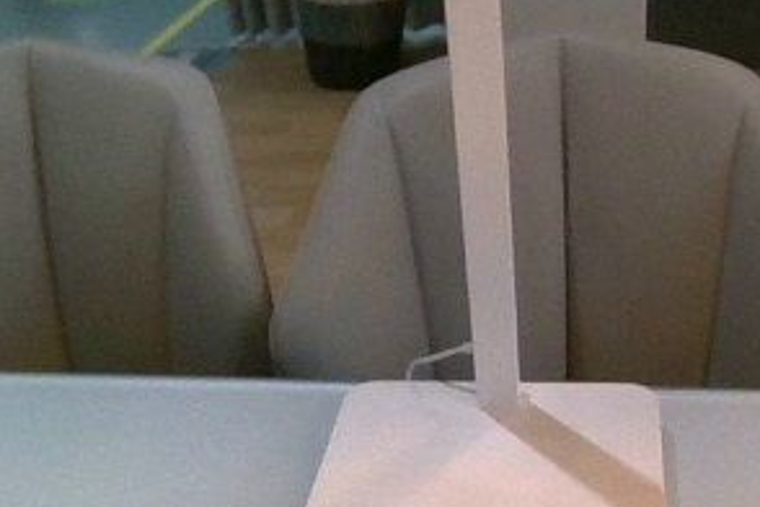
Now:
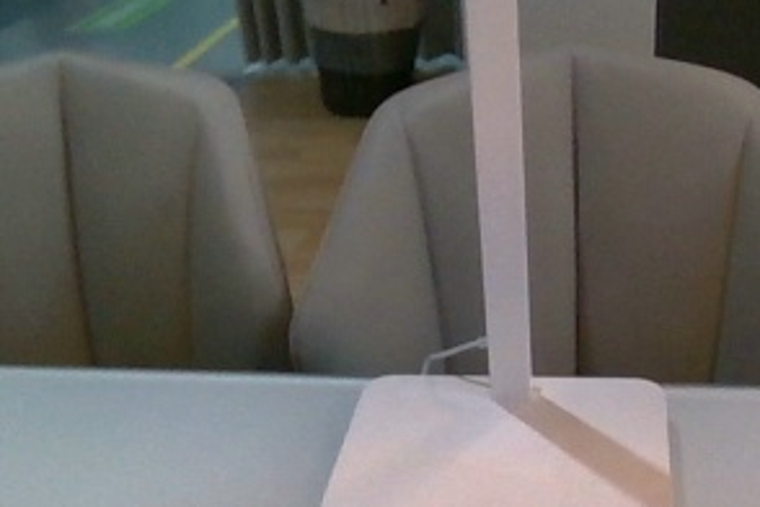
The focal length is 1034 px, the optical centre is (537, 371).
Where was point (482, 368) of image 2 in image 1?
[468, 374]
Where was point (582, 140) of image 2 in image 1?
[572, 129]
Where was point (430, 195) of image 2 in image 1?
[414, 187]
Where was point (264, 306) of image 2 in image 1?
[243, 303]
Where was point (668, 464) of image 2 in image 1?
[661, 476]
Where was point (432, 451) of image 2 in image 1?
[417, 463]
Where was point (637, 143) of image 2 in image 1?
[628, 132]
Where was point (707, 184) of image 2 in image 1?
[700, 174]
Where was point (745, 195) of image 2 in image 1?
[740, 185]
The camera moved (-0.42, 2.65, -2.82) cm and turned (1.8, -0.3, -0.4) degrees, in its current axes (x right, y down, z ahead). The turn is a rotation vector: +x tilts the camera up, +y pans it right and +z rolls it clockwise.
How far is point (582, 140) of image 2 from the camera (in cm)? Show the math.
In image 1: (572, 129)
Lens distortion: small
Corrected for the turn = (572, 129) rotated by (-1.8, 0.3, 0.4) degrees = (579, 163)
Shift in y = 163 - 140 = 23 px
Pixels from centre = 163 - 371 = -208 px
Depth = (focal length · move down - pixels from centre · move ahead) / shift = (1034 · 2.65 - (-208) · (-2.82)) / 23 = (2740.1 - 586.56) / 23 = 2153.54 / 23 = 93.6 cm
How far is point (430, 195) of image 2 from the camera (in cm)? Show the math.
In image 1: (414, 187)
Lens distortion: small
Corrected for the turn = (414, 187) rotated by (-1.8, 0.3, 0.4) degrees = (421, 220)
Shift in y = 220 - 195 = 25 px
Pixels from centre = 220 - 371 = -151 px
Depth = (focal length · move down - pixels from centre · move ahead) / shift = (1034 · 2.65 - (-151) · (-2.82)) / 25 = (2740.1 - 425.82) / 25 = 2314.28 / 25 = 92.6 cm
